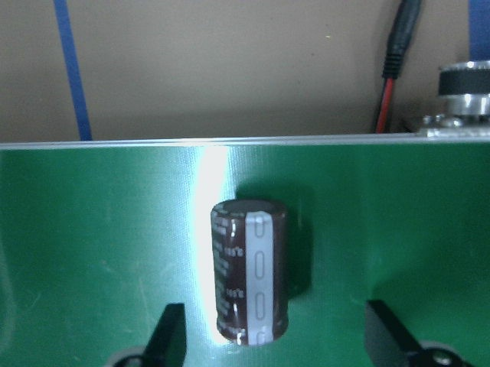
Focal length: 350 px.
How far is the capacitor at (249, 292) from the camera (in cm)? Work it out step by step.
Physical size ≈ 5.7 cm
Edges: (248, 199), (251, 344)
Size in the image = √((251 - 248)² + (344 - 199)²) = 145 px
Distance = focal length · physical size / size in the image = 350 · 5.7 / 145 = 13.8 cm
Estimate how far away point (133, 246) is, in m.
0.18
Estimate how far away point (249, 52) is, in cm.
20.8
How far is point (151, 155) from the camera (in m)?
0.16
